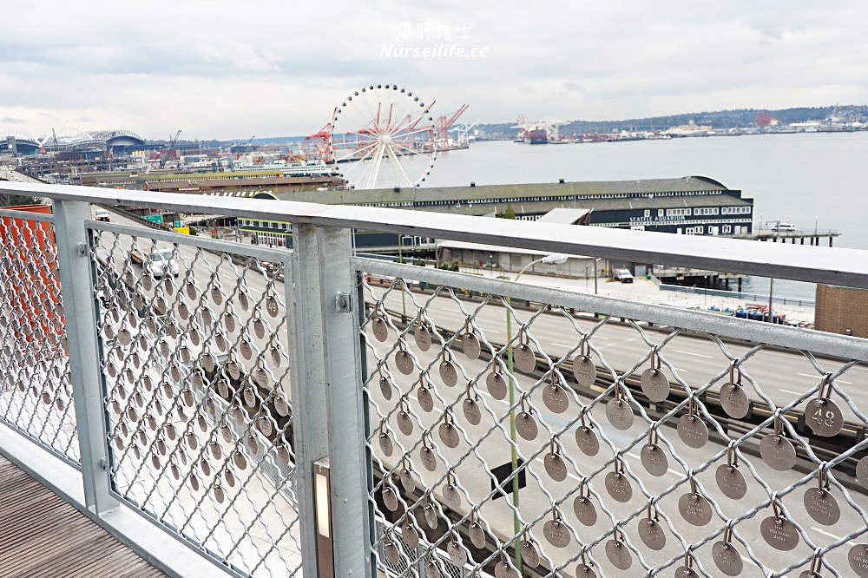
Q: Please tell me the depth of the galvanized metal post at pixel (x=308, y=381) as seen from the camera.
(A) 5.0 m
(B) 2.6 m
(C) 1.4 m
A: B
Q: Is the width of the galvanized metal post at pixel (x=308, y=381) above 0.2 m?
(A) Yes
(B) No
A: B
